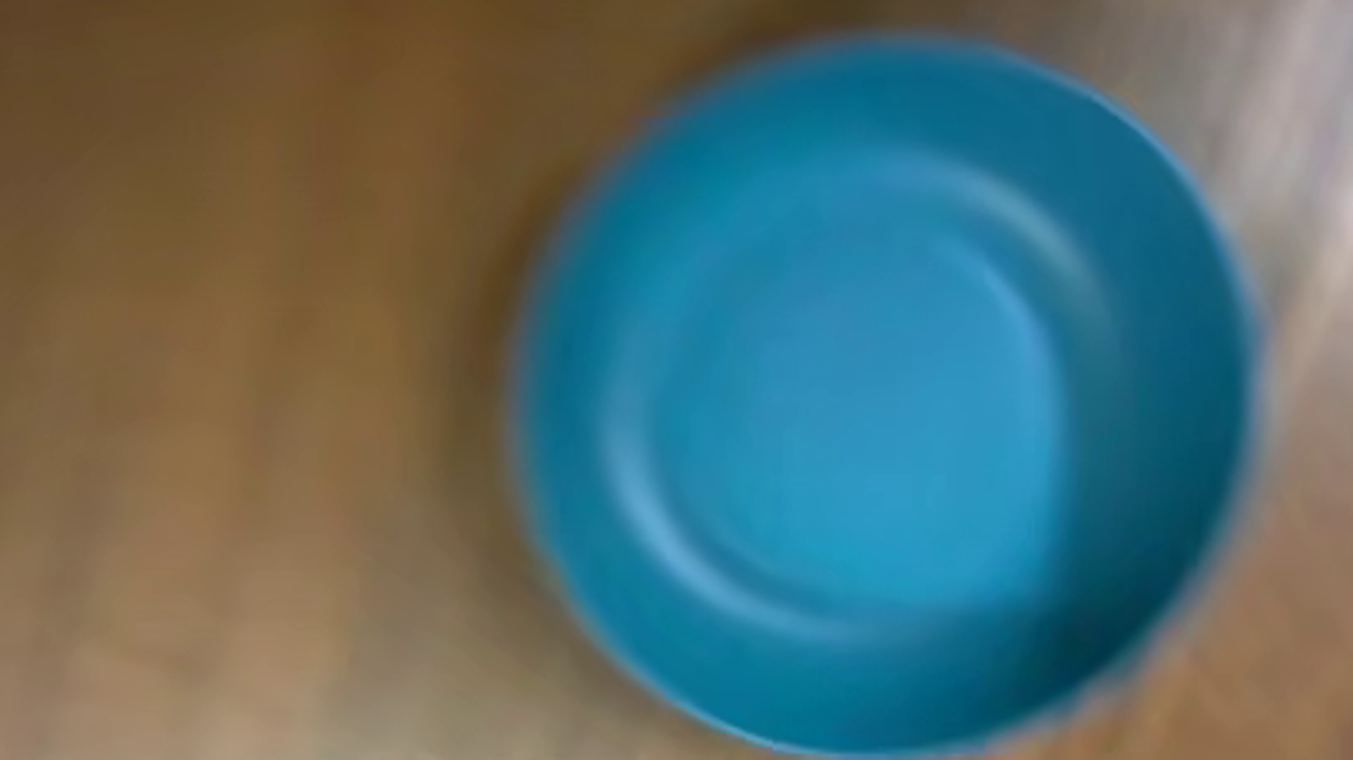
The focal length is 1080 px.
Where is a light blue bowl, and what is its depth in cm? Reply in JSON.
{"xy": [887, 350], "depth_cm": 33.4}
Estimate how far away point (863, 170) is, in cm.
32.1
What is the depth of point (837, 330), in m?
0.34
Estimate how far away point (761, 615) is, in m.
0.35
